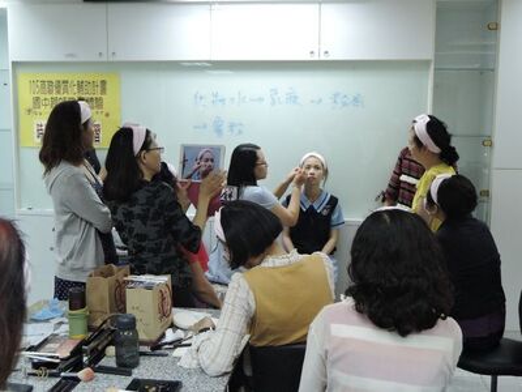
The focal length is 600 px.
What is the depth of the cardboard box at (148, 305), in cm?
207.5
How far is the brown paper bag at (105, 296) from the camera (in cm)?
217.5
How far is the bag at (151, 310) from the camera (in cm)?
207.5
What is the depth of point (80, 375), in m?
1.708
